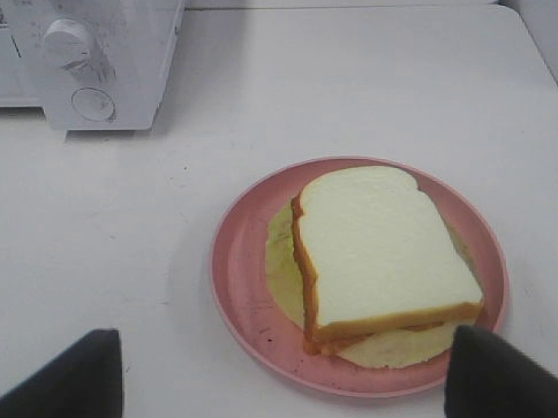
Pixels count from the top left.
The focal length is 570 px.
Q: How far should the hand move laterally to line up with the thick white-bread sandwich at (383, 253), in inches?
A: 2.8 inches right.
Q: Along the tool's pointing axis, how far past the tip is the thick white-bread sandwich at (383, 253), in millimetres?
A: About 241 millimetres.
